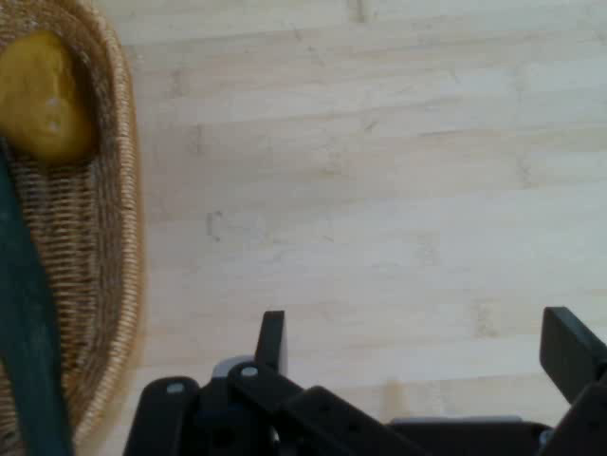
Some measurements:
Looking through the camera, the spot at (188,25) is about 18 in away.
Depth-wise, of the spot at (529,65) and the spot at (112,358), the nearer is the spot at (112,358).
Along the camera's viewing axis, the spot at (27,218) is 15 in out.
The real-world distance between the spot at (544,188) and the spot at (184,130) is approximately 10 in.
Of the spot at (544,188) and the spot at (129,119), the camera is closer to the spot at (129,119).
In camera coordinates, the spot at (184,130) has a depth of 16 in.
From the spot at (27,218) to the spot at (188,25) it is 7 in.
